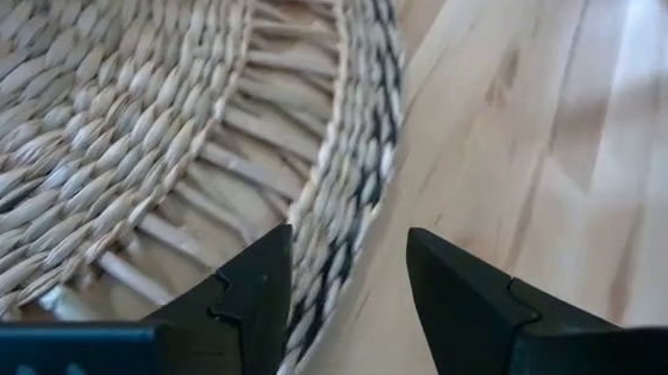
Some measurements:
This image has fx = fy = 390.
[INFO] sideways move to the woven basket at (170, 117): 0.056 m left.
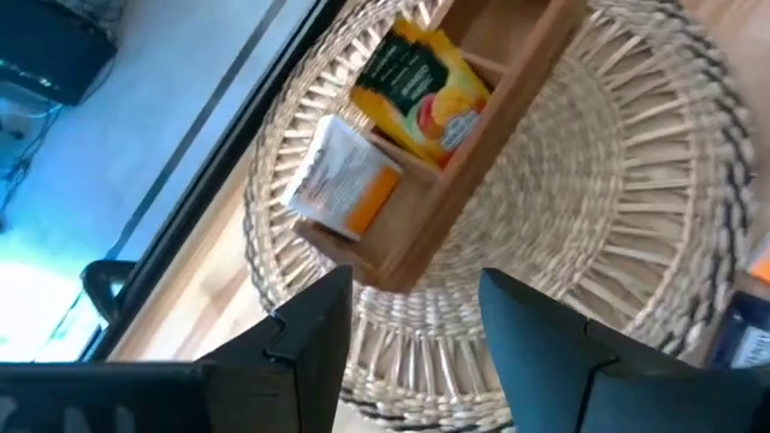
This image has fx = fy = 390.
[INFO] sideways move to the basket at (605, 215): 0.128 m right.
